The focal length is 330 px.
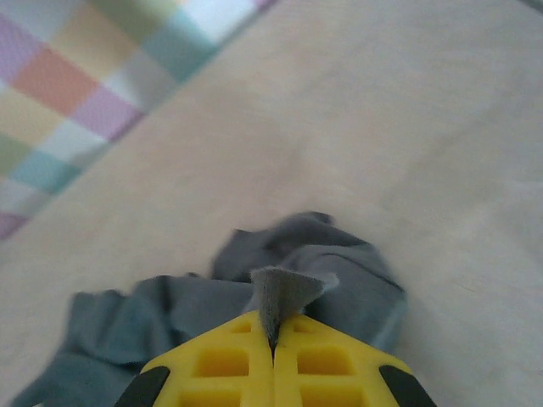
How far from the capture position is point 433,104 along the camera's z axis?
0.323 meters

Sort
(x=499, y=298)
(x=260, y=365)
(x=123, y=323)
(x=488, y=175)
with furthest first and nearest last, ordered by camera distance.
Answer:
(x=123, y=323)
(x=488, y=175)
(x=499, y=298)
(x=260, y=365)

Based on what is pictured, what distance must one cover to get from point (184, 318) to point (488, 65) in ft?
1.240

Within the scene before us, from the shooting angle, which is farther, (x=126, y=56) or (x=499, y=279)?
(x=126, y=56)

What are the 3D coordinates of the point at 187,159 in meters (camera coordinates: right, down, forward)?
(-0.114, -0.064, 0.478)

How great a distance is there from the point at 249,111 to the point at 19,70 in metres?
0.338

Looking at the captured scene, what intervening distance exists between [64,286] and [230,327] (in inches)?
21.78

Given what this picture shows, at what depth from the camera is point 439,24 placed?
1.144 ft

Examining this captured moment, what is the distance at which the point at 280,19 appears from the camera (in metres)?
0.481

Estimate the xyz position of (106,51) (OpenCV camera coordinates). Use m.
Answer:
(-0.240, -0.229, 0.492)

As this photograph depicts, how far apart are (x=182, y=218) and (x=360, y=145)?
24.3 centimetres

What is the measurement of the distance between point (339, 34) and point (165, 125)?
11.61 inches

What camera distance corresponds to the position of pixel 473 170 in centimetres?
28.6

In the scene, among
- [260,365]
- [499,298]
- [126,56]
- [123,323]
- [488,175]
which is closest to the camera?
[260,365]

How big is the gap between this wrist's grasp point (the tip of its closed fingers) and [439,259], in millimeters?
231

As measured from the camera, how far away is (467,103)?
307 millimetres

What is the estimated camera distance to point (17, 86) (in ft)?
1.599

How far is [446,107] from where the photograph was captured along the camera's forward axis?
1.034ft

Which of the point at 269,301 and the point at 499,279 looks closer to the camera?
the point at 269,301

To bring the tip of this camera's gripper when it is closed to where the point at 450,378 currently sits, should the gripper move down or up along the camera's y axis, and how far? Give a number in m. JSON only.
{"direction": "down", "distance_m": 0.094}

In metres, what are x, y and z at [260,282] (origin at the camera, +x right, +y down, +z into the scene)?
(-0.002, 0.019, 0.079)

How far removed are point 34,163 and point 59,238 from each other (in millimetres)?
145

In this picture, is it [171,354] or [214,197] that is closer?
[171,354]

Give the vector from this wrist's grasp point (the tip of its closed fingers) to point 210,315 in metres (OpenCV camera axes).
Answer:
(-0.055, 0.069, 0.222)

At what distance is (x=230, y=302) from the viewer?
307 mm

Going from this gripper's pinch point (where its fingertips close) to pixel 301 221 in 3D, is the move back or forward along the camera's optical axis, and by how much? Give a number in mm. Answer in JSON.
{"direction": "forward", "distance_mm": 225}

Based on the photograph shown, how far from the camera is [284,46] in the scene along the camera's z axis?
17.98 inches
